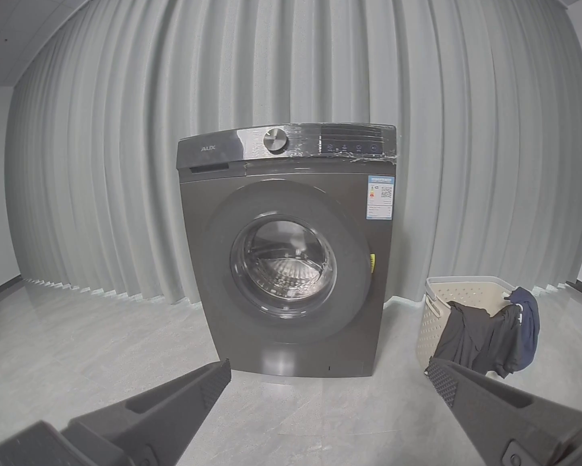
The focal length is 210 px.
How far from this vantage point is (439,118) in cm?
82.9

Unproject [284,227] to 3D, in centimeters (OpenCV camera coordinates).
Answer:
(-1.7, -1.6, 58.1)

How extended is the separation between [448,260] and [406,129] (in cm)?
77.2

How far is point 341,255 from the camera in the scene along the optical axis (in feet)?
1.684

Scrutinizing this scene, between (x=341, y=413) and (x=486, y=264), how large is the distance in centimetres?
126.4

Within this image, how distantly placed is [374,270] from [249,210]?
0.366m

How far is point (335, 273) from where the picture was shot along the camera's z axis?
537mm

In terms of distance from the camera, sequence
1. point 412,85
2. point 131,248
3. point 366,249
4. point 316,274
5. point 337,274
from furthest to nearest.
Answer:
point 131,248
point 412,85
point 316,274
point 337,274
point 366,249

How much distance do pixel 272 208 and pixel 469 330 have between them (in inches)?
24.86

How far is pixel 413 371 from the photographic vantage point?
0.617 m

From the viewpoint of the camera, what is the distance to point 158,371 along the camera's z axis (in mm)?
723

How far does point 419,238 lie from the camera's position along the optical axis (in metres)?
1.011

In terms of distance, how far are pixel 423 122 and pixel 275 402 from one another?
1.413 m

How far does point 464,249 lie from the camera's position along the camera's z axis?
3.272 ft

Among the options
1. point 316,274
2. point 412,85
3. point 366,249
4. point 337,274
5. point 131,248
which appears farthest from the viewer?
point 131,248

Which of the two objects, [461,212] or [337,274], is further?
[461,212]

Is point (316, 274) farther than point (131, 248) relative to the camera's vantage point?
No

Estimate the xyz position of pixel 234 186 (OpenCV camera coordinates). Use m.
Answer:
(-0.148, -0.123, 0.549)

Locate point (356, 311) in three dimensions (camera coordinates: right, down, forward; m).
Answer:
(0.173, 0.212, 0.519)

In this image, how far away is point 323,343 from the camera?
0.612m

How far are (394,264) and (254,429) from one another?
100.2 centimetres

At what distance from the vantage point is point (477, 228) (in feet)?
3.052

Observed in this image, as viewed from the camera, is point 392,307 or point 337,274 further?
point 392,307
